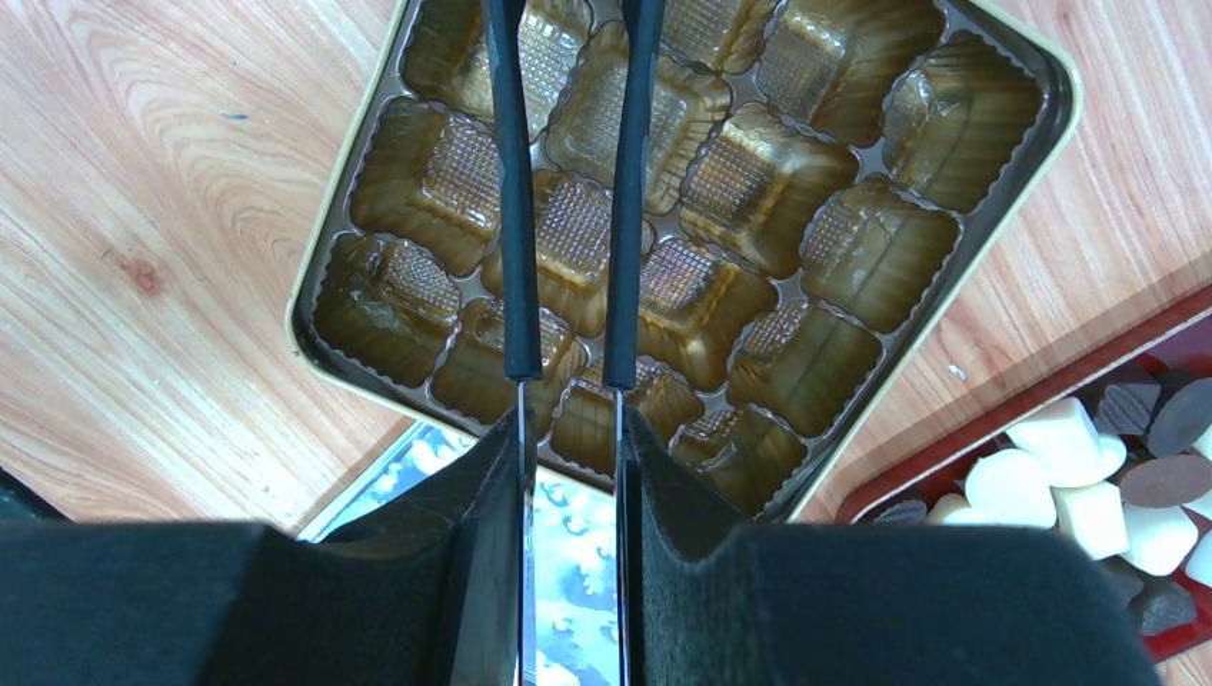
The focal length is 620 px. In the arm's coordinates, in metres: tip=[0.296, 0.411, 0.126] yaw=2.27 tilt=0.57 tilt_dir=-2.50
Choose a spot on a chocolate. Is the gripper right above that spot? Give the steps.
Chocolate: pixel (1179, 425)
Where the gripper would land: (576, 330)
Offset right in the image ≈ 0.246 m
Offset up in the image ≈ -0.042 m
Image right, in the arm's axes = (cos(yaw), sin(yaw)) = (cos(2.27), sin(2.27)) = (-0.644, 0.765)
Image up, in the arm's axes = (-sin(yaw), cos(yaw)) = (-0.765, -0.644)
Move = offset right * image right + offset up * image up = 0.246 * (-0.644, 0.765) + (-0.042) * (-0.765, -0.644) = (-0.126, 0.215) m
Goal = tip + move = (0.296, 0.411) + (-0.126, 0.215) = (0.170, 0.626) m
Length of the move = sqrt((-0.126)^2 + 0.215^2) = 0.249 m
Lined up (within 0.02 m)? 0.249 >= 0.02, so no
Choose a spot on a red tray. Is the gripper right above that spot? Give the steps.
Red tray: pixel (1168, 342)
Where the gripper would land: (576, 330)
Offset right in the image ≈ 0.239 m
Offset up in the image ≈ -0.009 m
Image right, in the arm's axes = (cos(yaw), sin(yaw)) = (cos(2.27), sin(2.27)) = (-0.644, 0.765)
Image up, in the arm's axes = (-sin(yaw), cos(yaw)) = (-0.765, -0.644)
Move = offset right * image right + offset up * image up = 0.239 * (-0.644, 0.765) + (-0.009) * (-0.765, -0.644) = (-0.147, 0.189) m
Goal = tip + move = (0.296, 0.411) + (-0.147, 0.189) = (0.149, 0.600) m
Length of the move = sqrt((-0.147)^2 + 0.189^2) = 0.239 m
Lined up (within 0.02 m)? 0.239 >= 0.02, so no
